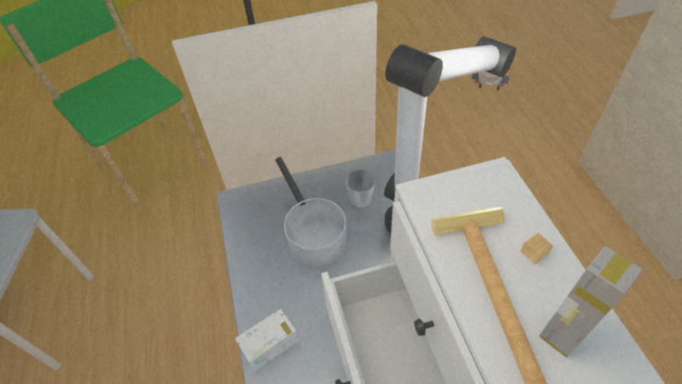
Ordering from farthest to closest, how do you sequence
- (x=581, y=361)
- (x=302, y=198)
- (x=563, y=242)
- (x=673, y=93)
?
(x=673, y=93) → (x=302, y=198) → (x=563, y=242) → (x=581, y=361)

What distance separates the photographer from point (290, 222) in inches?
53.27

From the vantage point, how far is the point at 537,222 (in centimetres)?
75.8

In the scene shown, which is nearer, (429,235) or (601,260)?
(601,260)

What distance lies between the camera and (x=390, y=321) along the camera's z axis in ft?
3.34

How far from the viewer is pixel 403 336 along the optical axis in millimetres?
998

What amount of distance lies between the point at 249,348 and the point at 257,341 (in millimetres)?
24

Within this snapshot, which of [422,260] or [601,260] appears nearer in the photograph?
[601,260]

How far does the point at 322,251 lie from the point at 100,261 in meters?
1.32

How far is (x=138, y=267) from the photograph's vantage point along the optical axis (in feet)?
6.81

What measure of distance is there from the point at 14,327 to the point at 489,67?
2030mm

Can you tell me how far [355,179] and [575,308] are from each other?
0.93m

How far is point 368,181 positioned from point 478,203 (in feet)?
2.20

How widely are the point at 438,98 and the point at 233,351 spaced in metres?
1.71

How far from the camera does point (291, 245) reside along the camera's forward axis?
1287mm

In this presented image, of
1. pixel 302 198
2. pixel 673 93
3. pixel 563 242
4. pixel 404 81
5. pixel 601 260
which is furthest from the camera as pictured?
pixel 673 93

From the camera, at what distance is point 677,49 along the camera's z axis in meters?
1.66

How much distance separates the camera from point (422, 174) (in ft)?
7.65

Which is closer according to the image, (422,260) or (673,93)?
(422,260)

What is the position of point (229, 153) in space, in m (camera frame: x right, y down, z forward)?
(-0.426, -0.147, 1.824)

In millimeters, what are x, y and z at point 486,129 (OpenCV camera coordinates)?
(760, -325, 2500)

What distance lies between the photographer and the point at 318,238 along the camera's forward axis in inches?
54.27

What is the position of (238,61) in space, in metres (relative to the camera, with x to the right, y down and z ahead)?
(-0.329, -0.420, 1.535)
